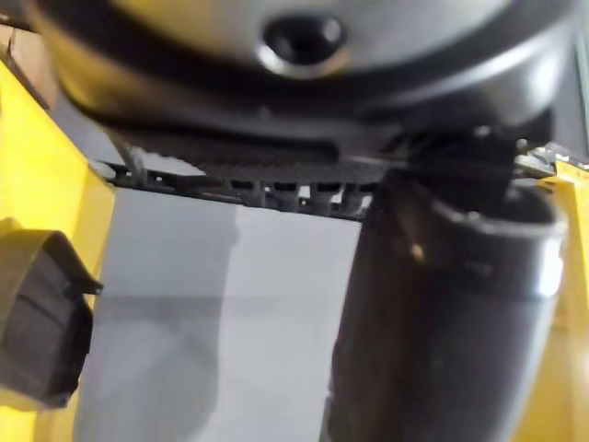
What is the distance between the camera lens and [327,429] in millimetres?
64

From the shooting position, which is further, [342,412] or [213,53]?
[342,412]

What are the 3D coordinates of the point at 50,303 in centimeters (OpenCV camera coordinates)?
(-34.0, 8.8, 36.4)

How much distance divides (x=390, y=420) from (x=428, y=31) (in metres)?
0.06

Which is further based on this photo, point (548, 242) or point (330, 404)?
point (330, 404)

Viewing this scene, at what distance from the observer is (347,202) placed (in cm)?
9.4

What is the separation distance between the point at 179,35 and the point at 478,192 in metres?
0.05

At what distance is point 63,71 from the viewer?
0.04 meters

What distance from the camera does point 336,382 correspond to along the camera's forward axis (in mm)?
60

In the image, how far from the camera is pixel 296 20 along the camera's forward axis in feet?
0.11

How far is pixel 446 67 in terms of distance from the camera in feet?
0.12

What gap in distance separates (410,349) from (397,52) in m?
0.04

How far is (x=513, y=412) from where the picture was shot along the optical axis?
0.04 metres

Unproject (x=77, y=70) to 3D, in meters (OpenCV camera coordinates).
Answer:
(-0.033, -0.024, 0.039)

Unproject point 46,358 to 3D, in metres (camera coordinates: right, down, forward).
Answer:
(-0.337, 0.158, 0.354)

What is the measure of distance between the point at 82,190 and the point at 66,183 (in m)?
0.06

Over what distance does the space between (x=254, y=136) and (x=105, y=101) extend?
2.3 centimetres

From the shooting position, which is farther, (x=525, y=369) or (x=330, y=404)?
(x=330, y=404)

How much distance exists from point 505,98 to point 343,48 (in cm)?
2.4

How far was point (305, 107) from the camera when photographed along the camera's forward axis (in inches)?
1.57

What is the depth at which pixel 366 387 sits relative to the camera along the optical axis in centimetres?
5.2
